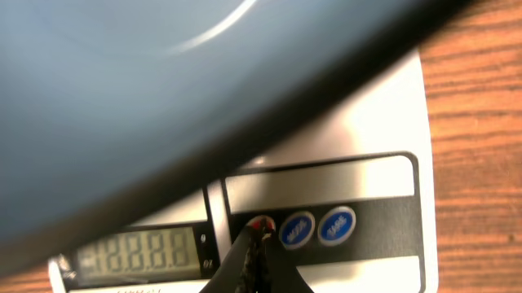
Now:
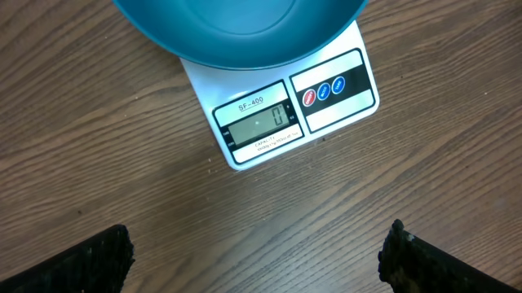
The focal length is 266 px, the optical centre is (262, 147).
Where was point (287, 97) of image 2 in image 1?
[206, 218]
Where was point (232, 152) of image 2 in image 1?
[70, 290]
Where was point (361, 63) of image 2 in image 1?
[412, 191]
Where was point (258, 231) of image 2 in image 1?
out of view
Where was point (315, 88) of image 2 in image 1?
[277, 217]
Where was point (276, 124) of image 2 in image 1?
[174, 265]
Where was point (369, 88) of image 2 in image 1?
[415, 253]
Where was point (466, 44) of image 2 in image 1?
out of view
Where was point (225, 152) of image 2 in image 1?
[56, 286]
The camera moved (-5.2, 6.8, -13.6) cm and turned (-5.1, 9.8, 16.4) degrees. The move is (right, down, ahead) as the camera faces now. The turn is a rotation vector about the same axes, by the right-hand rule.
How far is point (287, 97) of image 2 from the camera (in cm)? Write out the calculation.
Match in image 1: (206, 218)
Lens distortion: small
Without the rotation = (206, 218) rotated by (5.1, -9.8, -16.4) degrees = (179, 216)
Disparity in y = 216 − 97 = 119 px
Pixels from centre = 216 − 147 = 69 px
Depth = (focal length × move down − pixels from centre × move ahead) ÷ disparity = (266 × 6.8 − 69 × (-13.6)) ÷ 119 = (1808.8 − (-938.4)) ÷ 119 = 2747.2 ÷ 119 = 23.1 cm
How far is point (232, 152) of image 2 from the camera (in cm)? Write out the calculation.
Match in image 1: (70, 290)
Lens distortion: small
Without the rotation = (70, 290) rotated by (5.1, -9.8, -16.4) degrees = (57, 335)
Disparity in y = 335 − 152 = 183 px
Pixels from centre = 335 − 147 = 188 px
Depth = (focal length × move down − pixels from centre × move ahead) ÷ disparity = (266 × 6.8 − 188 × (-13.6)) ÷ 183 = (1808.8 − (-2556.8)) ÷ 183 = 4365.6 ÷ 183 = 23.9 cm
